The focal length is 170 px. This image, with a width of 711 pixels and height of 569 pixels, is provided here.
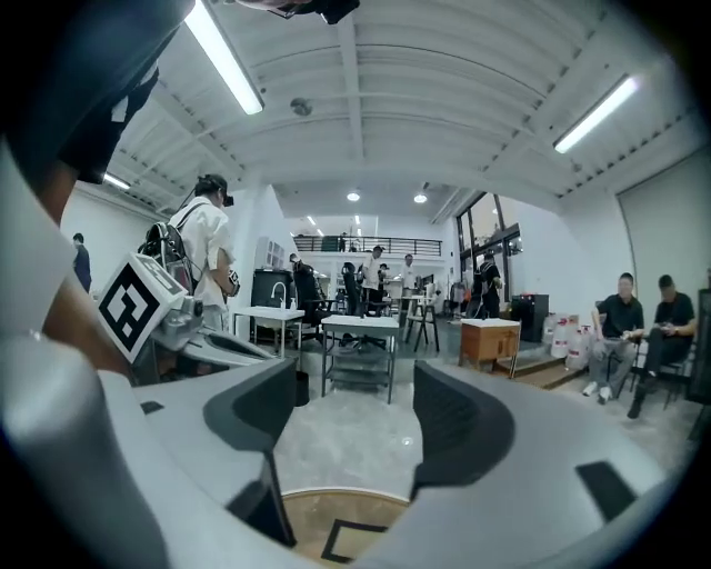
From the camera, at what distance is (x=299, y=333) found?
191.2 centimetres

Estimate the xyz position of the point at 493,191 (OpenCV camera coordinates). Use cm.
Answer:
(210.2, -135.1, 193.7)

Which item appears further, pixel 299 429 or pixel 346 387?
pixel 346 387

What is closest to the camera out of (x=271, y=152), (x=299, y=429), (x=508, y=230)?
(x=299, y=429)

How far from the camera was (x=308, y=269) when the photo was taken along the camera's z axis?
2404 millimetres

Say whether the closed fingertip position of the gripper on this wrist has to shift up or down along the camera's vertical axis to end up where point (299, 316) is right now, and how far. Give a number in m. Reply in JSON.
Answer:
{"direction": "down", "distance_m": 0.351}

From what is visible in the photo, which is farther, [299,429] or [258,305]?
[258,305]

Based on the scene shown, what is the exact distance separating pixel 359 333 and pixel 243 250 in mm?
1808

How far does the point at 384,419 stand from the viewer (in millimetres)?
1122

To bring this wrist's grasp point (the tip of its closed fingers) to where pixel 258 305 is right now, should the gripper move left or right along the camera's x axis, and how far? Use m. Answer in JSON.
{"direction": "left", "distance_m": 1.360}

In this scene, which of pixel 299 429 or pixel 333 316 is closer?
pixel 299 429

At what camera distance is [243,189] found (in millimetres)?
2224

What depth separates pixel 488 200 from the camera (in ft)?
14.648

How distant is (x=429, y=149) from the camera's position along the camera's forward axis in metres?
1.706

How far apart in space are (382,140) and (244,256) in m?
2.282

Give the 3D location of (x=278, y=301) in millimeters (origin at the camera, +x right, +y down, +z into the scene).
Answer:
(-955, 263, 1949)

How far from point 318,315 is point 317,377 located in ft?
2.596

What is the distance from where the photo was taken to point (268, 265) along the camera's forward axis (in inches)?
139.00

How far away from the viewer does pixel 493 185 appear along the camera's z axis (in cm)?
183.0

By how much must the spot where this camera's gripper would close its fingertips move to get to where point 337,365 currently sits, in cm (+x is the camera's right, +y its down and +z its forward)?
(-21.0, 94.1, 172.6)

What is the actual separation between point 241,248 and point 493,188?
144.81 inches

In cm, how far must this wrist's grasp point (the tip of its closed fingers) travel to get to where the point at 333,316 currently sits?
173.1

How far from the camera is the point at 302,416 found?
3.603 feet

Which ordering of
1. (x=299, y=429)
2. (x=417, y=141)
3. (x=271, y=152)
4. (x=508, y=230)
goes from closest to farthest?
(x=299, y=429), (x=417, y=141), (x=271, y=152), (x=508, y=230)

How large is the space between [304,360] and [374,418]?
41.80 inches

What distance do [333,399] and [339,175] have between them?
2.701 metres

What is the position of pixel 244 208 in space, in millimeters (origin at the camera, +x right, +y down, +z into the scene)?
(-1571, -1024, 2016)
